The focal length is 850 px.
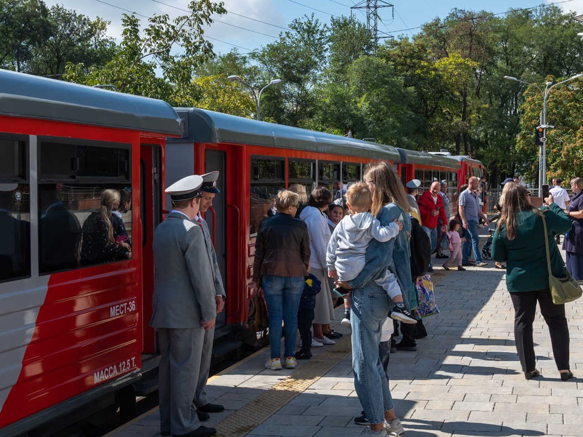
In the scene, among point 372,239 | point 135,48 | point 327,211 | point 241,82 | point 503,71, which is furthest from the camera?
point 503,71

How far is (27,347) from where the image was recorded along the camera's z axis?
5498mm

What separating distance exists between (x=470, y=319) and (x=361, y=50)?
50405mm

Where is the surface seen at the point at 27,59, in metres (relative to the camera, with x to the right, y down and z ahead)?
(-17.71, -10.75, 58.69)

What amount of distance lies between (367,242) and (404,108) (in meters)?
44.0

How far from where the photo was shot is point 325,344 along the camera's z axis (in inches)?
377

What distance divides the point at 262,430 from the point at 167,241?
1520mm

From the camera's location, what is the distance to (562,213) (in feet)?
24.6

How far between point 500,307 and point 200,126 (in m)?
5.65

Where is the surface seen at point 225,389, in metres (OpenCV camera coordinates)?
(-0.57, 1.49, 7.48)

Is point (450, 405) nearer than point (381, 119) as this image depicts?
Yes

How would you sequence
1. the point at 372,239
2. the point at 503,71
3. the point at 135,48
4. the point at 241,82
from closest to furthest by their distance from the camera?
the point at 372,239, the point at 135,48, the point at 241,82, the point at 503,71

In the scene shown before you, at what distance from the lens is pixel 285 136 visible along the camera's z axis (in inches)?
426

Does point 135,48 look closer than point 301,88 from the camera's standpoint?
Yes

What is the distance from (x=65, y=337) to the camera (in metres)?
5.94

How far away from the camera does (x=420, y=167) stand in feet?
74.4

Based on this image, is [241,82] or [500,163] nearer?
[241,82]

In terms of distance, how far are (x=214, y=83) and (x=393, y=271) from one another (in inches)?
1979

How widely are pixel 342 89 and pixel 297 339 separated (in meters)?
38.6

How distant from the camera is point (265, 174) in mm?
10075

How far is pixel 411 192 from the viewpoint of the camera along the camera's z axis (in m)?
13.9

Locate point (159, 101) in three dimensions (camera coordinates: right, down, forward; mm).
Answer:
(-1125, -1001, 7384)

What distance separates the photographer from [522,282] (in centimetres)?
738
